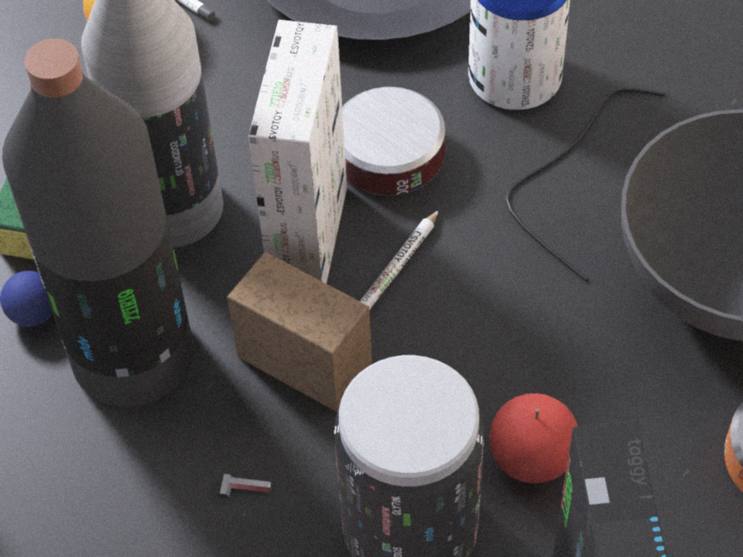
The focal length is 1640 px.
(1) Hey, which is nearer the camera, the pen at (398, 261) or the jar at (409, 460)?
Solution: The jar.
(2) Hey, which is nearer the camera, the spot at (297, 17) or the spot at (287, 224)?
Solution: The spot at (287, 224).
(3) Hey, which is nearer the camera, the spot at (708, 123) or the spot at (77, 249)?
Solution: The spot at (77, 249).
